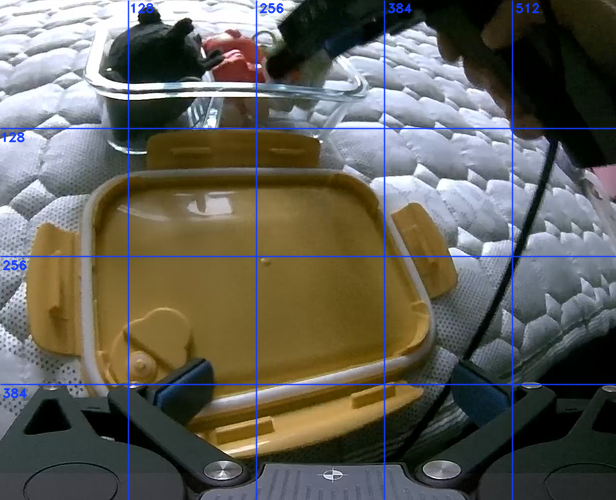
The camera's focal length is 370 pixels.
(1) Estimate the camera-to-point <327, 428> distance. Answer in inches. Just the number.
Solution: 5.5
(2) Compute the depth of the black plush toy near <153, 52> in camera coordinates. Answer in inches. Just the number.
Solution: 7.3
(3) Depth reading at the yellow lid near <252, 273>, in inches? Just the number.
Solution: 7.2
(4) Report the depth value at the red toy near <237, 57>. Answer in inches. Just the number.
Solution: 8.9
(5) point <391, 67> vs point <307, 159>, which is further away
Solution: point <391, 67>
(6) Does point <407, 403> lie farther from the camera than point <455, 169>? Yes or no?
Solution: no
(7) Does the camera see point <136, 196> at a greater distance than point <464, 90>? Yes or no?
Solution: no
